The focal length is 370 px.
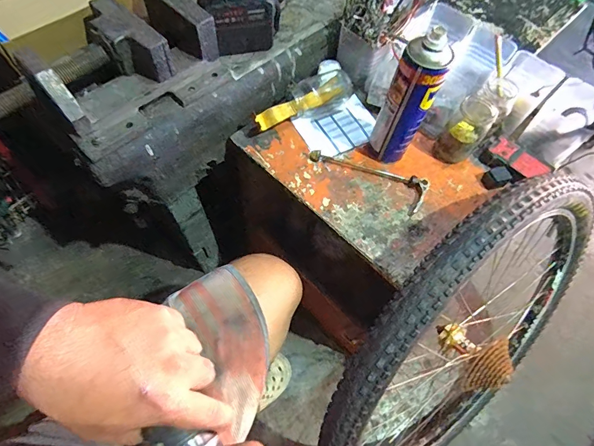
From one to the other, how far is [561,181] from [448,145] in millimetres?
172

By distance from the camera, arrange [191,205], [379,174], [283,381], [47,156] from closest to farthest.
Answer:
[379,174] < [191,205] < [283,381] < [47,156]

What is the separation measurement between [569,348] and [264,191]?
90.4 cm

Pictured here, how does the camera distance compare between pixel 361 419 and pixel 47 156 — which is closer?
pixel 361 419

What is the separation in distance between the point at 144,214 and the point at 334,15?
34.54 inches

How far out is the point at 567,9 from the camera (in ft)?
2.796

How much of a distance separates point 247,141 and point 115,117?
0.214m

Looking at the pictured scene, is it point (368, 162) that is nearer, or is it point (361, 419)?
point (361, 419)

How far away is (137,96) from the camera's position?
0.535 m

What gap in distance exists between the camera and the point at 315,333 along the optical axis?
3.119 feet

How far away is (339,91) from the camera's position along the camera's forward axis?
0.655 metres

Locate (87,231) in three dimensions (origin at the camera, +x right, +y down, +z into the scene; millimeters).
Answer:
(-711, 29, 1238)

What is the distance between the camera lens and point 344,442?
18.26 inches

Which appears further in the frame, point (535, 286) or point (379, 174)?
point (535, 286)

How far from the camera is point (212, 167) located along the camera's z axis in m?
0.682

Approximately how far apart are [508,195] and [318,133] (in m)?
0.320

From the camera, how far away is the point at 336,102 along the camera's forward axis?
671mm

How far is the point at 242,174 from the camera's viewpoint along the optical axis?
0.741 metres

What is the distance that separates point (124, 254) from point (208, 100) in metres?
0.628

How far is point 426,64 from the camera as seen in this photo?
1.526 ft

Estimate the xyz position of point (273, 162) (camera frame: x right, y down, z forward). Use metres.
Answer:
(-0.040, -0.104, 0.629)

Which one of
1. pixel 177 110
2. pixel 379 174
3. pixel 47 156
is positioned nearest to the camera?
pixel 177 110

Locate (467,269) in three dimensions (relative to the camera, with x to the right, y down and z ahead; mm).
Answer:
(193, 53, 424)
